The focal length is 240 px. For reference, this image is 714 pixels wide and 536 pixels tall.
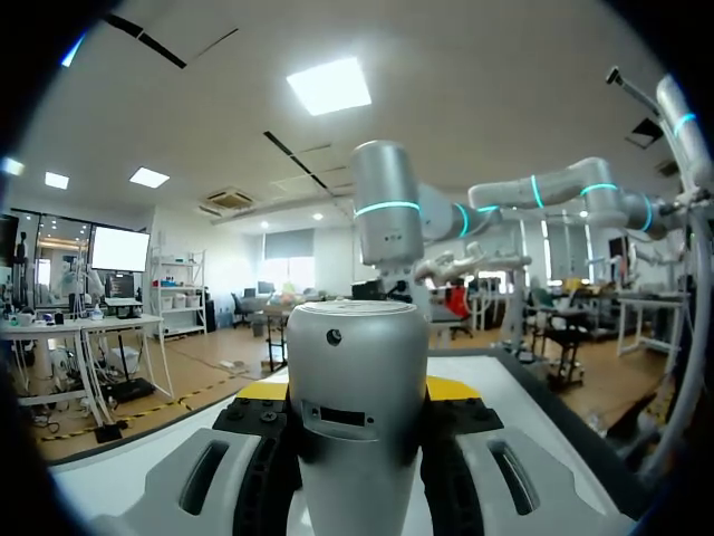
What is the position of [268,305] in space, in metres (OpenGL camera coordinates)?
(-0.960, -0.298, -2.269)

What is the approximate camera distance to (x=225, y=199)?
3694 mm

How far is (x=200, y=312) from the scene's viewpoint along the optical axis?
4.178 meters

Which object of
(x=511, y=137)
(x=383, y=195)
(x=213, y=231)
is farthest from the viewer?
(x=213, y=231)

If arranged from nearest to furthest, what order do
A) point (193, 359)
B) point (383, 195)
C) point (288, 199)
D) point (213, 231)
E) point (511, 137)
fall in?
point (383, 195)
point (511, 137)
point (193, 359)
point (288, 199)
point (213, 231)

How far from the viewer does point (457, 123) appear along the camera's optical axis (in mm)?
1978

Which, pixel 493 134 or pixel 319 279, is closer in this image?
pixel 493 134

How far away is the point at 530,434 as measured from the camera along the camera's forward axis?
222 mm

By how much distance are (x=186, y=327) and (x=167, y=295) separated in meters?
0.791

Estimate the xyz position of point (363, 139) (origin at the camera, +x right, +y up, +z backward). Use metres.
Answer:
(0.007, 1.578, -2.397)

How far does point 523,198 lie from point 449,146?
2414mm

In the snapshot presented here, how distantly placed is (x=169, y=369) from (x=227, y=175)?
9.080 feet

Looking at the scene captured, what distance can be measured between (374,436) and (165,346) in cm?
432.5

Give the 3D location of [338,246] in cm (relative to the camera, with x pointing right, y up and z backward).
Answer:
(-52.4, 65.6, -514.7)

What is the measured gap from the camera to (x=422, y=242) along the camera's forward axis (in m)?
0.342

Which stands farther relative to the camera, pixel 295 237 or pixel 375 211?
pixel 295 237

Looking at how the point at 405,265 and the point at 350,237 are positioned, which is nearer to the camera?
the point at 405,265

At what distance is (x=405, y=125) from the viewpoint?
2120 millimetres

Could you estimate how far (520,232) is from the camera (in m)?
4.087

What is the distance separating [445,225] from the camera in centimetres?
41.6

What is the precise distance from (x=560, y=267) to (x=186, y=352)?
676.3cm

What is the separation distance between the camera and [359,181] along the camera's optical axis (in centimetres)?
32.7

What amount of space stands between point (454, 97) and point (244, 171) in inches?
111.56
